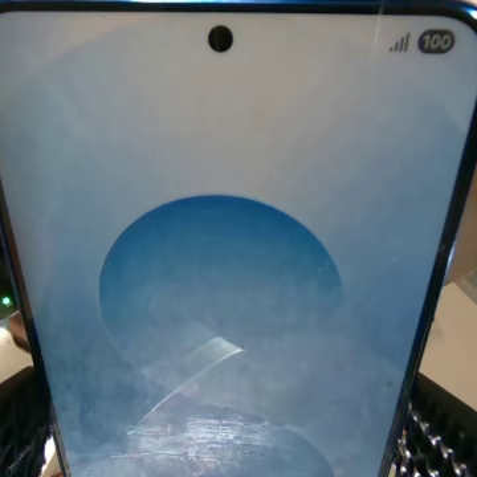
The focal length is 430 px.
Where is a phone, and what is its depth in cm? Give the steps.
Pixel: (229, 143)
Edges: (4, 239), (453, 239)
Size in the image = 453 - 4 = 449 px
Physical size ≈ 7.8 cm
Distance = focal length · physical size / size in the image = 430 · 7.8 / 449 = 7.5 cm
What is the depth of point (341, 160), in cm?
6.8
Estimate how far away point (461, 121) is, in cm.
6.5
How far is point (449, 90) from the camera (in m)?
0.063
